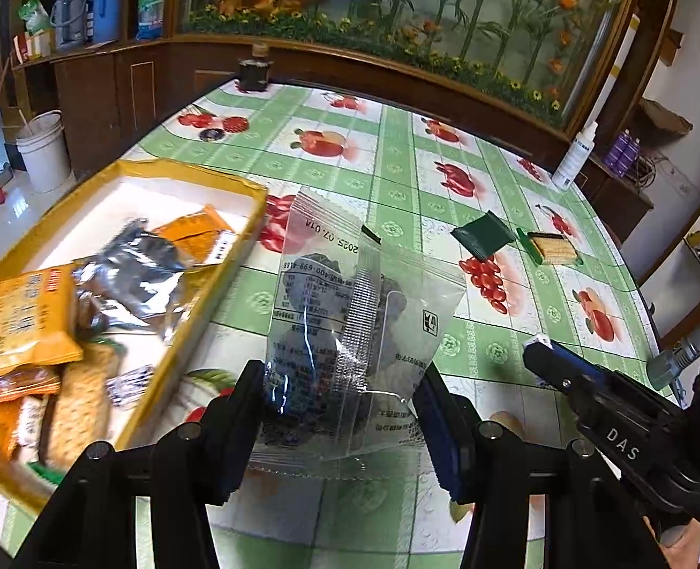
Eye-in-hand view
Give me the depth of the table at (398, 187).
(A) 15.6 inches (B) 9.4 inches
A
Determine whether the surface at (391, 323) or the surface at (606, 172) is closer to the camera.
(A) the surface at (391, 323) (B) the surface at (606, 172)
A
delta depth the surface at (604, 231) vs the surface at (396, 295)?
(A) 7.3 inches (B) 15.3 inches (C) 32.4 inches
B
Could you check which is nearer to the camera, the surface at (398, 367) or the surface at (213, 217)?
(A) the surface at (398, 367) (B) the surface at (213, 217)
A
What's the depth of the surface at (361, 49) in this frame?
(A) 78.5 inches (B) 21.4 inches (C) 150.2 inches (D) 41.0 inches
D
